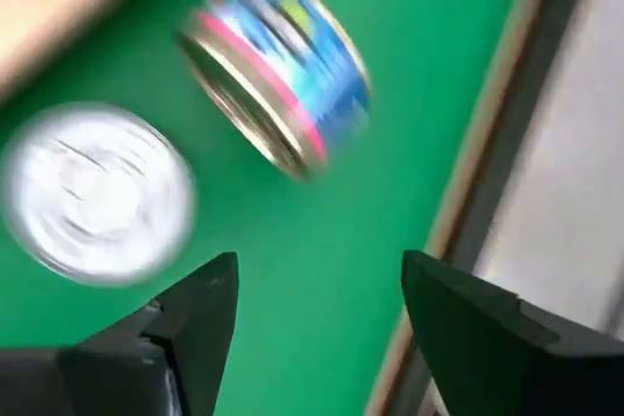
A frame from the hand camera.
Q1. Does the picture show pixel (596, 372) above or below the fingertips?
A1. Below.

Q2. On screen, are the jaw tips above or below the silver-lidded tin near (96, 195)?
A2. Below.

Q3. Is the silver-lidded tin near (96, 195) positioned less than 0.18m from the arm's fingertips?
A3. Yep.

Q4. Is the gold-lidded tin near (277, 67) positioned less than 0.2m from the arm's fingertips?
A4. Yep.

